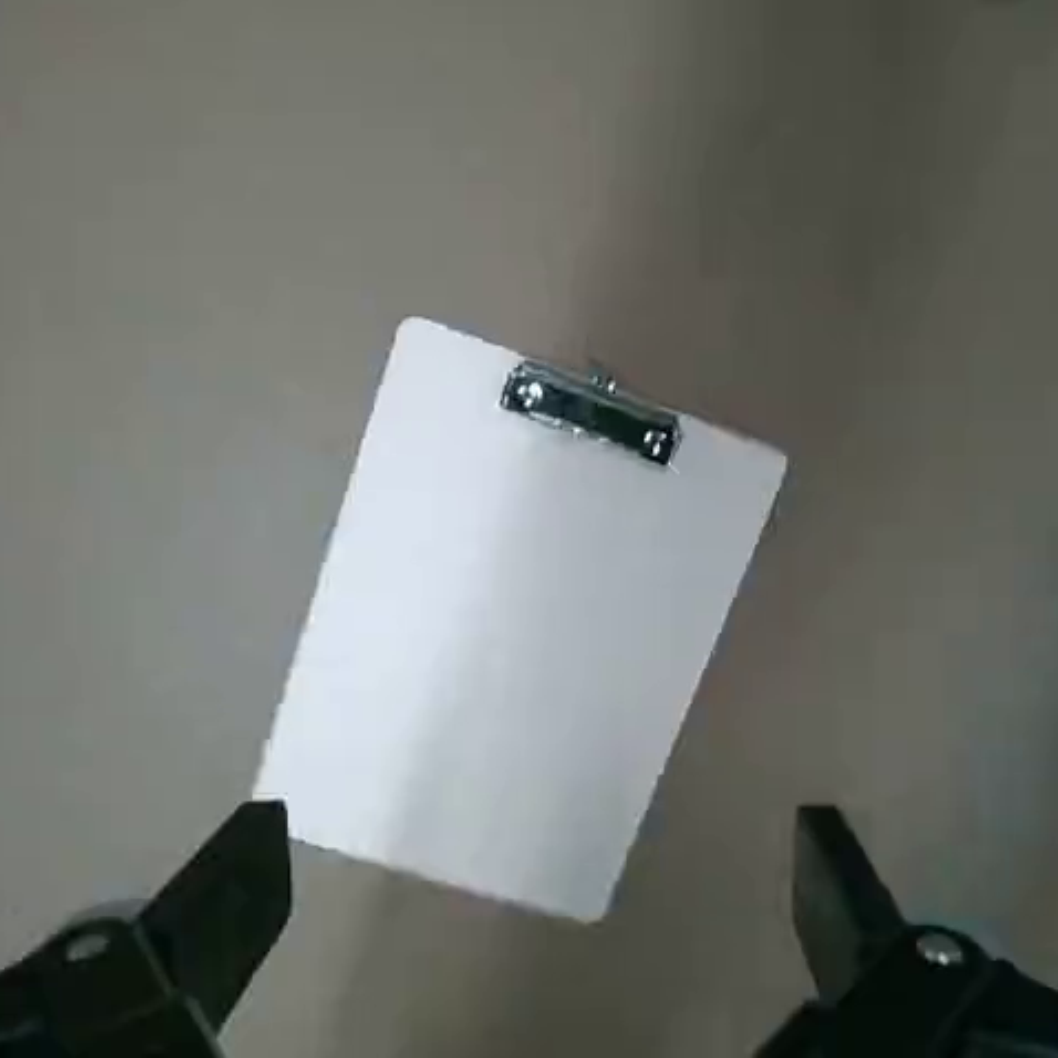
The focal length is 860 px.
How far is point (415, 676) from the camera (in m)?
0.488
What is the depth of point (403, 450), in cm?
46.3
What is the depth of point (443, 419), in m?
0.461
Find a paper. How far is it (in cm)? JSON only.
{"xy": [514, 640], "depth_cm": 48.8}
